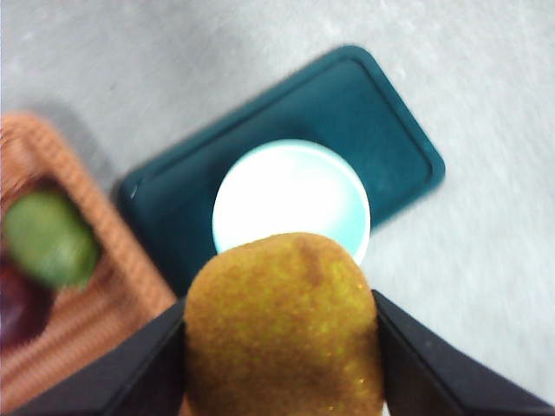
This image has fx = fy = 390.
Check which of the bowl located at (290, 199) and the golden fruit located at (282, 329) is farther from the camera. Answer in JSON. Answer: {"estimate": "bowl"}
How far off is point (363, 67) from whoever took this picture? I need it in metres. Answer in JSON. Answer: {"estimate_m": 0.372}
When you look at this photo, can you tell me which of the two, point (126, 26) or point (151, 300), is positioned farther away from the camera that took it? Answer in JSON. Answer: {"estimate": "point (126, 26)"}
Please tell me the depth of point (281, 92) as seen from the camera. I need it in metres. Answer in JSON. Answer: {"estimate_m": 0.366}
Work out how far point (133, 264) is from the camera's viewpoint. I need it in metres. Answer in JSON. Answer: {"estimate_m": 0.283}
Checking: how far is the golden fruit located at (282, 329) from the bowl located at (290, 199)? I need it in metres. Answer in JSON. Answer: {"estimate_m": 0.258}
